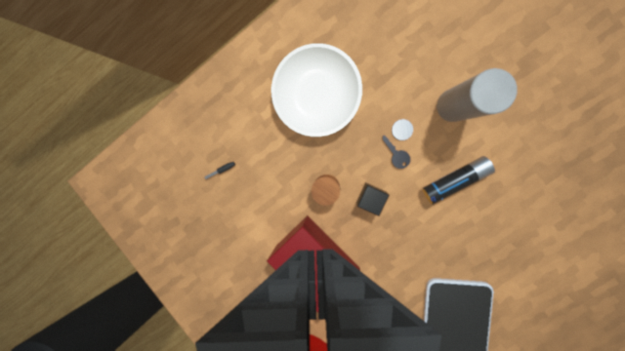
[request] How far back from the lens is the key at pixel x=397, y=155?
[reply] 32.9 cm
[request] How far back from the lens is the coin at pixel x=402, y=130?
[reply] 32.8 cm
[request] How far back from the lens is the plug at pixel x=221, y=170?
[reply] 34.5 cm
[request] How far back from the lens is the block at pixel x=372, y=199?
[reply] 31.5 cm
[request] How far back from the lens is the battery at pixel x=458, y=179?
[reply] 31.0 cm
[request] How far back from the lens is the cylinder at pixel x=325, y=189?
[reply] 31.6 cm
